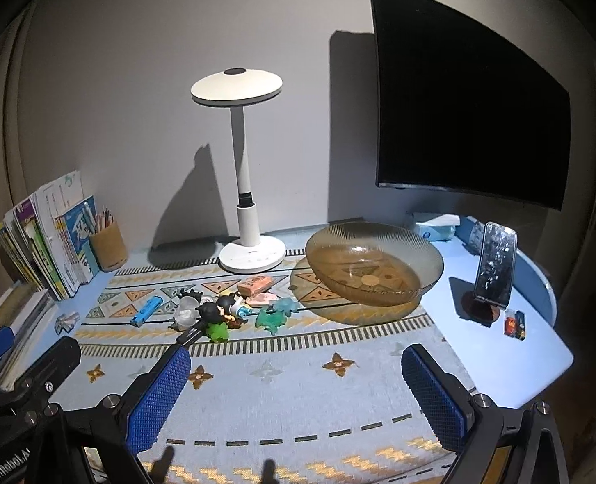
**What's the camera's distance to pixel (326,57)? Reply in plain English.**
Pixel (326,57) has a depth from the camera of 491 millimeters.

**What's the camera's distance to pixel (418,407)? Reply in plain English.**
Pixel (418,407) has a depth from the camera of 241 millimeters.

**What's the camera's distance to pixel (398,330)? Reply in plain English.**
Pixel (398,330) has a depth from the camera of 367 millimeters.

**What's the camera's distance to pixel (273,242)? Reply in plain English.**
Pixel (273,242) has a depth from the camera of 615 millimeters.

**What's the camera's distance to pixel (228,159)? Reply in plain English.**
Pixel (228,159) has a depth from the camera of 582 millimeters.

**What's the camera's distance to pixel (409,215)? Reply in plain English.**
Pixel (409,215) has a depth from the camera of 683 millimeters.

